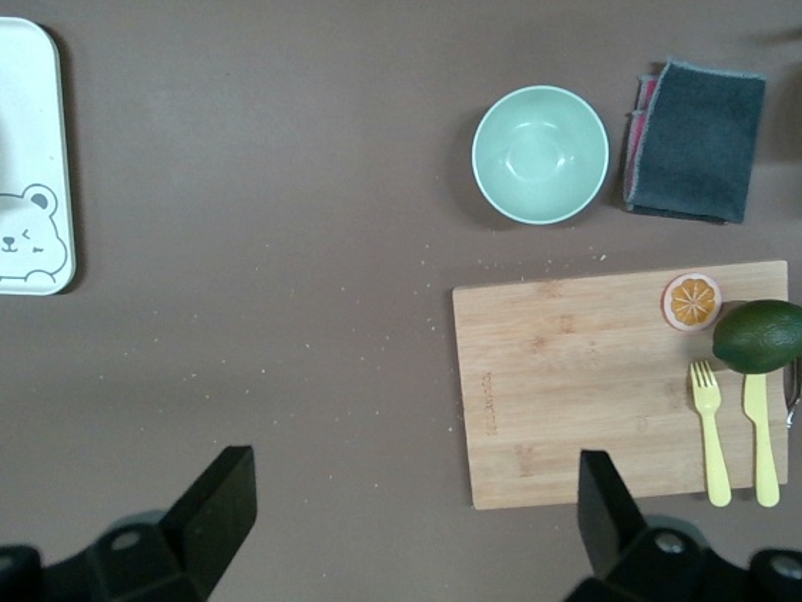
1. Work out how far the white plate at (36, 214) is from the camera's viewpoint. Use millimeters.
549 mm.
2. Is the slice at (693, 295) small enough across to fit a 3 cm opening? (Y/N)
N.
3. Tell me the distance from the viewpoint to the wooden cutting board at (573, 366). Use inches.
21.6 in.
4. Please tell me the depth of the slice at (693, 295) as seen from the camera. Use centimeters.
53.3 cm.
